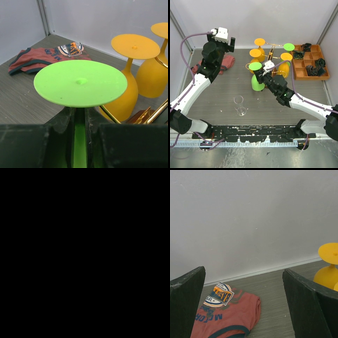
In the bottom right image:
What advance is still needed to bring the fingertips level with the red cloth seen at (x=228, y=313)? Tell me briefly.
76 millimeters from the fingertips.
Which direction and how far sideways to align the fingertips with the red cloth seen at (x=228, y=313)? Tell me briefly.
Should be 64 millimeters to the left.
